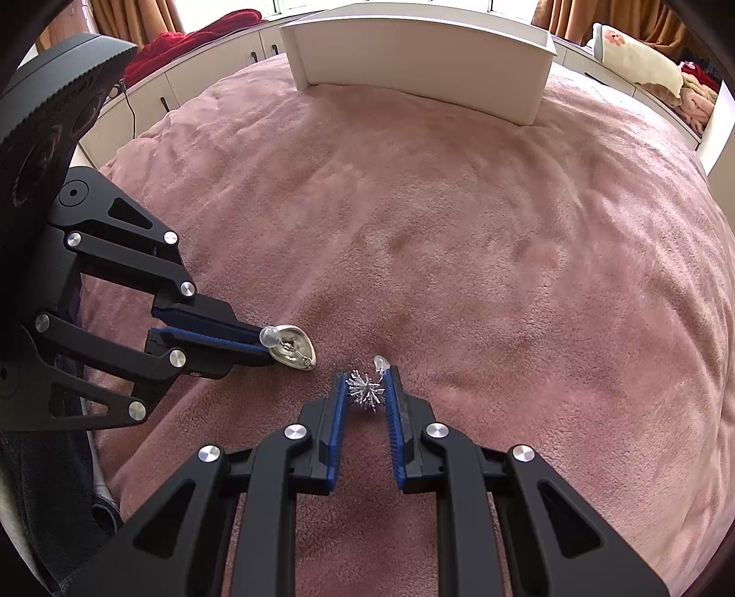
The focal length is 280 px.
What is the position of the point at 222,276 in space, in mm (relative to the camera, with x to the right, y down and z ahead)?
(-91, -18, 160)

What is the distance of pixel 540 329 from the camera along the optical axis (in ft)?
0.379

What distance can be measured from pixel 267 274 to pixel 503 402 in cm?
13.9

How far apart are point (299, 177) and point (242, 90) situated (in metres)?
0.279

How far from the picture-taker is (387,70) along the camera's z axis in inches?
8.91

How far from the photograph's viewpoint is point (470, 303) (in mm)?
131

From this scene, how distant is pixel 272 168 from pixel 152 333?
162mm

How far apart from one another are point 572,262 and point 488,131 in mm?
153

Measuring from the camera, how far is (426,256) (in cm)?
14.7

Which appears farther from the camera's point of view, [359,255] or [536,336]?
[359,255]

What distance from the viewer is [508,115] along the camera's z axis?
21.1 centimetres

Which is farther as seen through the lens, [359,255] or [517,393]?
[359,255]

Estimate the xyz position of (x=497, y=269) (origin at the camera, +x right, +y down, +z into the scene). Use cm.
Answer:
(6.9, -1.9, 13.7)

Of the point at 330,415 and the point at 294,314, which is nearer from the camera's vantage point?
the point at 330,415

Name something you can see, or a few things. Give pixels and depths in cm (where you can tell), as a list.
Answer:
- spiky earring (366,391): 11.5 cm
- white box (414,60)
- pink bed (460,230): 15.2 cm

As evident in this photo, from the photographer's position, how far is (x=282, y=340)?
0.396 feet

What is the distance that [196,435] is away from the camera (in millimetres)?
115

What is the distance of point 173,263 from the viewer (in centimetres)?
10.5
